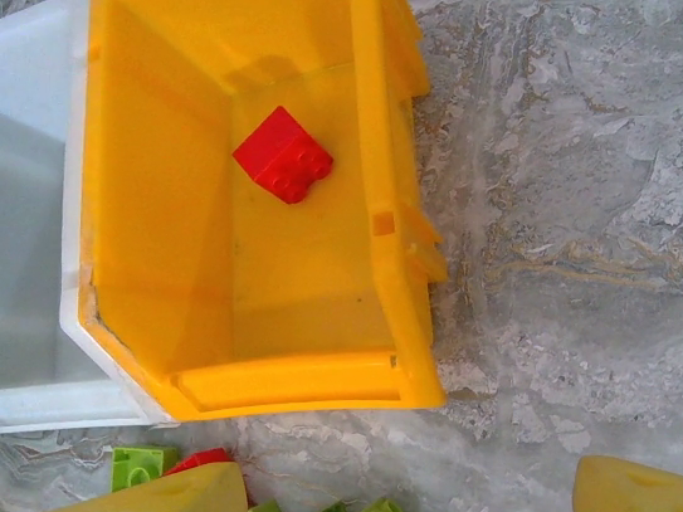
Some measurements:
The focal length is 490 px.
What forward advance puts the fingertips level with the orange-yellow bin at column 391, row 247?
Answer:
2.6 inches
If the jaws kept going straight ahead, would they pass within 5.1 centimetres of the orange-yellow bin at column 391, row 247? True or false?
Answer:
True
